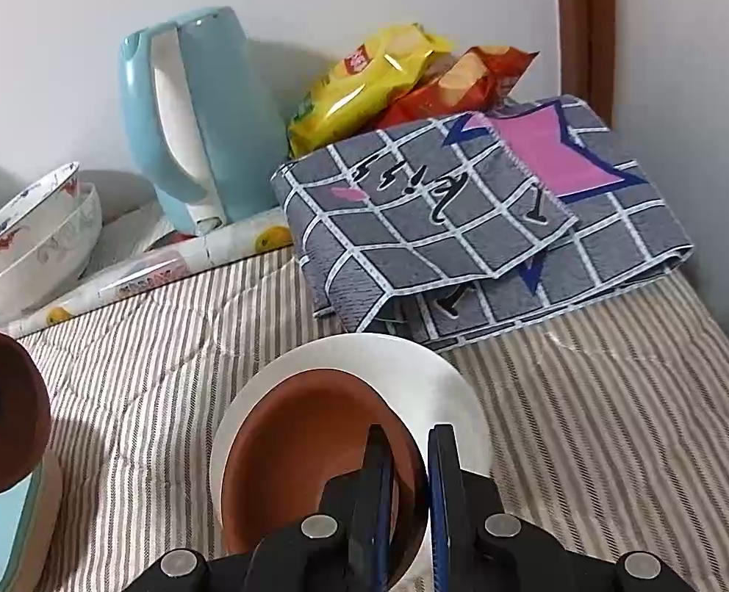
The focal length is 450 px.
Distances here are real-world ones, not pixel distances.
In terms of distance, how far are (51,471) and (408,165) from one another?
1.115ft

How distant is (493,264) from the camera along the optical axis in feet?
0.922

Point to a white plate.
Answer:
(439, 381)

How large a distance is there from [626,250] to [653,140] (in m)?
0.261

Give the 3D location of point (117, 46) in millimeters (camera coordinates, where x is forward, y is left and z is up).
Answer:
(407, 290, 288)

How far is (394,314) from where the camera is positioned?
0.924 feet

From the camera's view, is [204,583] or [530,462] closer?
[204,583]

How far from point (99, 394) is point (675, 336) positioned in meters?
0.426

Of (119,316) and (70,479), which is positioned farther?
(119,316)

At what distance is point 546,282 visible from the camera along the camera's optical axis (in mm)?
283

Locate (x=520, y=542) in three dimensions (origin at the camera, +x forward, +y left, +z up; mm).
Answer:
(67, -27, -43)

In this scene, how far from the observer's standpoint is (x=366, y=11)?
436mm

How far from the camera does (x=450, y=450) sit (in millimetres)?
100

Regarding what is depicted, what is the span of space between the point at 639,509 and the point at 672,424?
2.22 inches

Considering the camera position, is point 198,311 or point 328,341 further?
point 198,311

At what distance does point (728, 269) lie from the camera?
1.125ft

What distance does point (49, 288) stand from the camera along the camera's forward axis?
389mm

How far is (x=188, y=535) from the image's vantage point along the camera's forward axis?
0.220m
